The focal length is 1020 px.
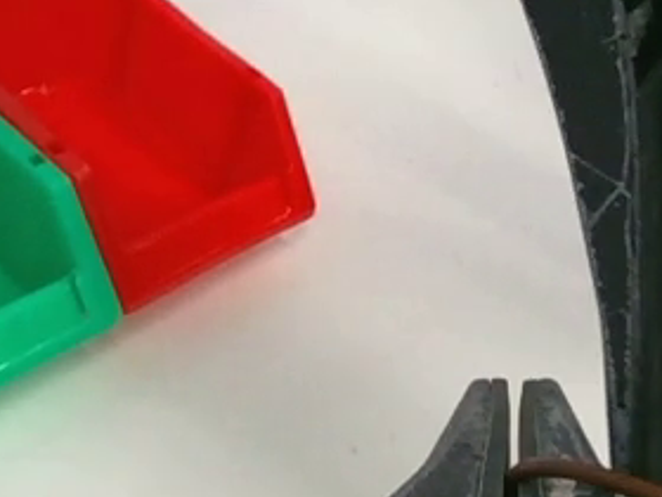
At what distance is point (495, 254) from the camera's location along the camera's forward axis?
585 mm

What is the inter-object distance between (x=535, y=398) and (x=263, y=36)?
0.581 meters

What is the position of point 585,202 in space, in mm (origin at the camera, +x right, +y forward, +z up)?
(36, 140, 6)

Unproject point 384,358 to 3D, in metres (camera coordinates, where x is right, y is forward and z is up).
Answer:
(0.028, 0.517, -0.055)

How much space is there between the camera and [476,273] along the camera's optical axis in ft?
1.877

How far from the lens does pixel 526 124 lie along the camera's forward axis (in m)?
0.681

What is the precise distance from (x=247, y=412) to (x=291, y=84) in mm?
249

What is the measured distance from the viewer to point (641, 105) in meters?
0.135

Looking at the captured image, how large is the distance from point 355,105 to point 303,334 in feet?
0.632

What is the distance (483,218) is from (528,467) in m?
0.512

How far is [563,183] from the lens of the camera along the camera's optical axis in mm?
647

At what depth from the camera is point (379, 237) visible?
22.65 inches

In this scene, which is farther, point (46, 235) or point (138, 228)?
point (138, 228)

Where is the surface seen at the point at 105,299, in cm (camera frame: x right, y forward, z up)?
(-9.4, 46.4, -2.2)

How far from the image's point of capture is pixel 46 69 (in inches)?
23.17

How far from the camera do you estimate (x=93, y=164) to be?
56.7 cm

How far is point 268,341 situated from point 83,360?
0.083 m

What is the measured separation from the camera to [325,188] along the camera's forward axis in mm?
593

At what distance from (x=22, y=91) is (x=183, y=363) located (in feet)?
0.634
